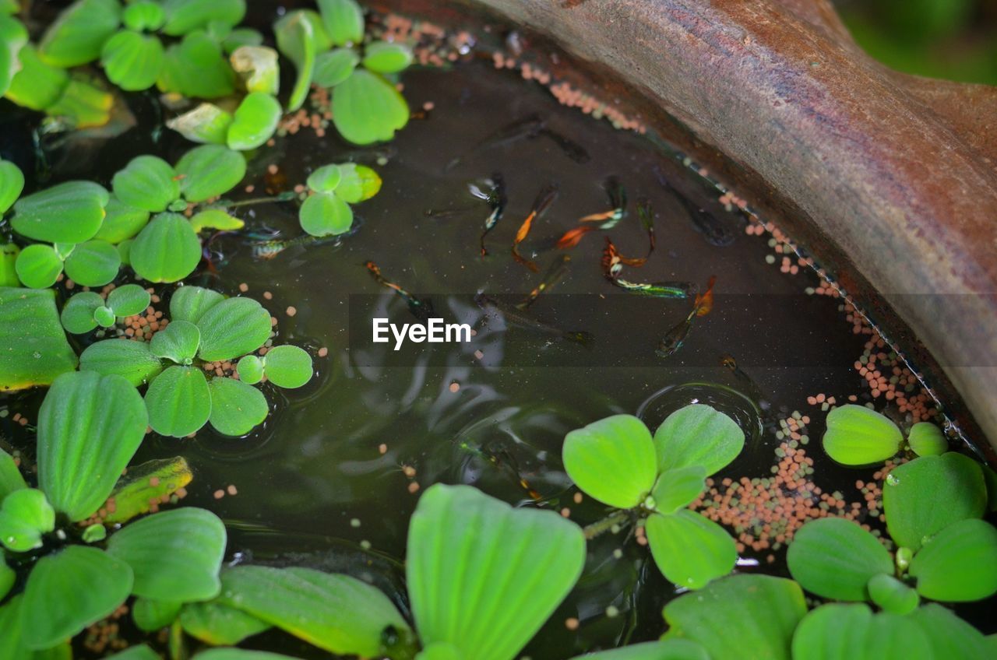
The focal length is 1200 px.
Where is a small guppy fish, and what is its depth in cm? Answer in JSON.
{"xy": [529, 222], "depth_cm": 37.9}
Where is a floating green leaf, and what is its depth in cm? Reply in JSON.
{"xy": [86, 439], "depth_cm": 33.4}
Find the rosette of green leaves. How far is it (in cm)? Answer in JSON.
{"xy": [188, 356], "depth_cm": 35.0}
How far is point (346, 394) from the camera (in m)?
0.36
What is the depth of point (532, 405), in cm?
35.3
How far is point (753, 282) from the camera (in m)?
0.37
